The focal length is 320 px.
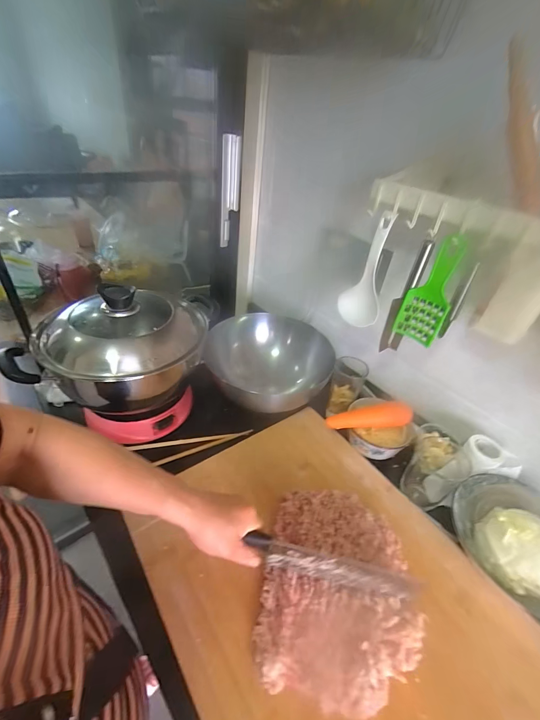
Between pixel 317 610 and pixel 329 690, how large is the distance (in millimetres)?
69

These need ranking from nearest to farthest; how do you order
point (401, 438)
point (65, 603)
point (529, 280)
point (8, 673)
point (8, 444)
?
1. point (8, 673)
2. point (65, 603)
3. point (8, 444)
4. point (529, 280)
5. point (401, 438)

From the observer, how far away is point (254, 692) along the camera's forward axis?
0.352m

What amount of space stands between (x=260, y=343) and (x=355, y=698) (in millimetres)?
566

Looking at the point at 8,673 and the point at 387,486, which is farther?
the point at 387,486

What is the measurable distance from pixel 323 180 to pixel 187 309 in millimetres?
459

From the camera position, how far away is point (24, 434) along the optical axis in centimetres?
30.5

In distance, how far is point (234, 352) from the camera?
2.245 feet

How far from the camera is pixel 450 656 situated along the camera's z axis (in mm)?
391

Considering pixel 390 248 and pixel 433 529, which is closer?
pixel 433 529

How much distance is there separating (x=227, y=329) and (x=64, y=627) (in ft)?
1.813

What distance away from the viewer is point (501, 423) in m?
0.556

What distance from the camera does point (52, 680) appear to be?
20.4 centimetres

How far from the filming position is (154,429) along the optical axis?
1.926 feet

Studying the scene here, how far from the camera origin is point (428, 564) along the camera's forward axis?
464 mm

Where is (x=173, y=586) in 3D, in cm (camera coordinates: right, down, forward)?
(-12.6, 29.5, 42.0)

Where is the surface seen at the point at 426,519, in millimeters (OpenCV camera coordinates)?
(252, 257, 518)

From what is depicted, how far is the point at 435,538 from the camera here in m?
0.493

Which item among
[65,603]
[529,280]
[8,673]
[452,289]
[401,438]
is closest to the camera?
[8,673]

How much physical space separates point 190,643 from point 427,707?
0.895 ft

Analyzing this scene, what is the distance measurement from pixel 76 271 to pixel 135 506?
2.920ft

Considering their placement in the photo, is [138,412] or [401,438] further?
[401,438]

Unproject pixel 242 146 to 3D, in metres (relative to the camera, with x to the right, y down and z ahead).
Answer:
(-0.065, -0.499, 0.754)
